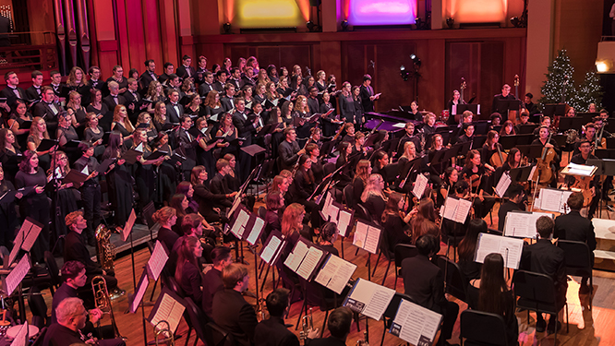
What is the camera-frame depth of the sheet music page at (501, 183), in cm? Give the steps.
Edge pixels: (508, 174), (497, 195)
Real size across the line of sight ≈ 28.4 cm
Size in the image = √((508 - 497)² + (195 - 174)²) = 24 px
Focal length ≈ 630 px
Depth = focal length × real size / size in the image = 630 × 28.4 / 24 = 745.5 cm
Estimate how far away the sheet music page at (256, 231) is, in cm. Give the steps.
Edge pixels: (261, 218), (249, 244)
Real size across the line of sight ≈ 27.6 cm
Size in the image = √((261 - 249)² + (244 - 218)²) = 29 px
Depth = focal length × real size / size in the image = 630 × 27.6 / 29 = 599.6 cm
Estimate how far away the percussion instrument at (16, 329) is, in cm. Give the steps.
Edge pixels: (5, 332), (39, 331)
Real size across the line of sight ≈ 23.0 cm
Size in the image = √((39 - 5)² + (332 - 331)²) = 34 px
Depth = focal length × real size / size in the image = 630 × 23.0 / 34 = 426.2 cm
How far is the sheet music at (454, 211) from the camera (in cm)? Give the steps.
Edge pixels: (441, 206), (468, 214)
Real size across the line of sight ≈ 29.8 cm
Size in the image = √((468 - 441)² + (214 - 206)²) = 28 px
Depth = focal length × real size / size in the image = 630 × 29.8 / 28 = 670.5 cm
